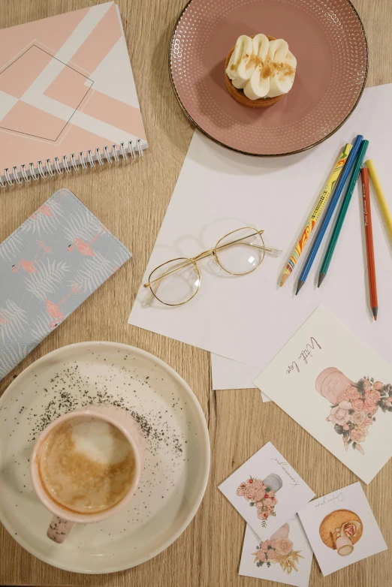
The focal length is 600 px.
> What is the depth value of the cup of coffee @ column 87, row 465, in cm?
The z-distance from the camera to the cup of coffee @ column 87, row 465 is 51.8 cm.
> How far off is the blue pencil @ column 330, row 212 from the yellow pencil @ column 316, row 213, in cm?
The distance from the yellow pencil @ column 316, row 213 to the blue pencil @ column 330, row 212 is 1.4 cm.
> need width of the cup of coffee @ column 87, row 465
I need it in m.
The true width of the cup of coffee @ column 87, row 465 is 0.095 m.
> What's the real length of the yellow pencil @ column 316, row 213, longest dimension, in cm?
Measured along its longest side, the yellow pencil @ column 316, row 213 is about 15.7 cm.
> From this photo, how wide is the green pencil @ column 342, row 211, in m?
The green pencil @ column 342, row 211 is roughly 0.006 m across.
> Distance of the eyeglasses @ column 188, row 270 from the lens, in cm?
From the lens, the eyeglasses @ column 188, row 270 is about 59.8 cm away.
